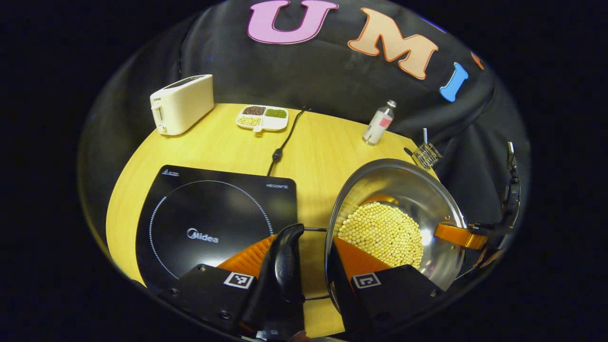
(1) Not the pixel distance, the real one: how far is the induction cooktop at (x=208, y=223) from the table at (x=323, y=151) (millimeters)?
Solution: 327
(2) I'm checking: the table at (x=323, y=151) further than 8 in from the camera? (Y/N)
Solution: Y
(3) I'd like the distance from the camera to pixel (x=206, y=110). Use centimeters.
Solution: 39.1
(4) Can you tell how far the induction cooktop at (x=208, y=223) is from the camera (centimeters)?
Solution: 17.0
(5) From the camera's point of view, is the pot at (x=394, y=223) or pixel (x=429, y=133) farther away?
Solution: pixel (x=429, y=133)
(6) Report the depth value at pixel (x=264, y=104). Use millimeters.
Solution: 539
